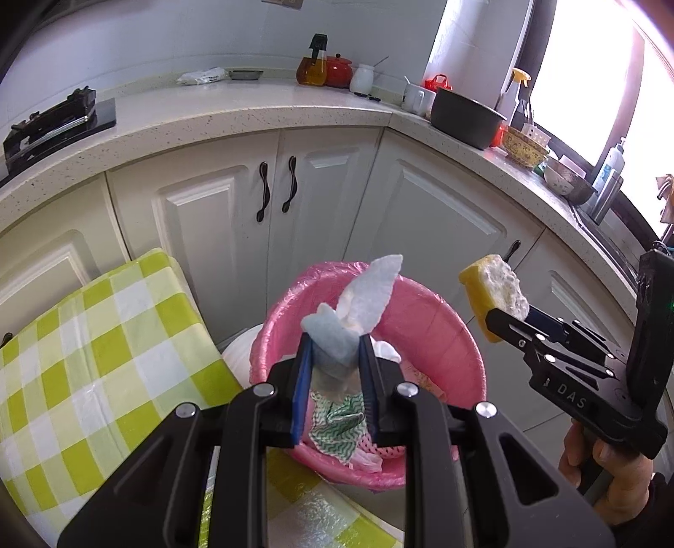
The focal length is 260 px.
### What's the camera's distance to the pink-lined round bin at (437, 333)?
306 millimeters

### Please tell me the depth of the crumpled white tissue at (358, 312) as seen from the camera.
131 millimeters

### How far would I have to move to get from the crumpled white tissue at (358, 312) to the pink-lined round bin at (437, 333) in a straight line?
218 millimeters

